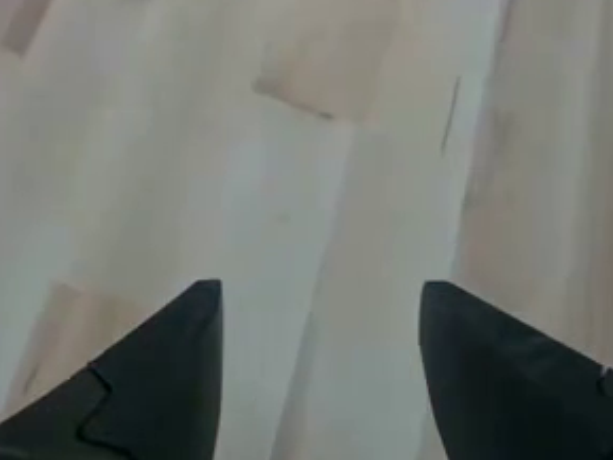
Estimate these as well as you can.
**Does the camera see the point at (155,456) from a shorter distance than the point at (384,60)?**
yep

